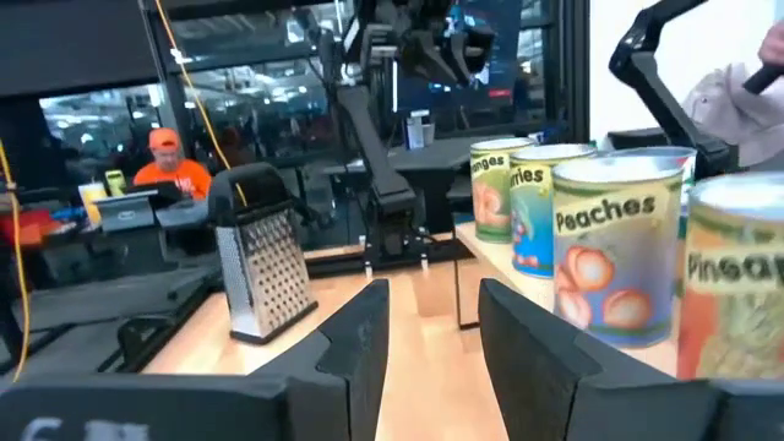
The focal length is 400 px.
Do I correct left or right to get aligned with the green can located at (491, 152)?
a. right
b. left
a. right
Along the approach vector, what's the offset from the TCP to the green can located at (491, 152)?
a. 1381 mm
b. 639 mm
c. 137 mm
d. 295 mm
d. 295 mm
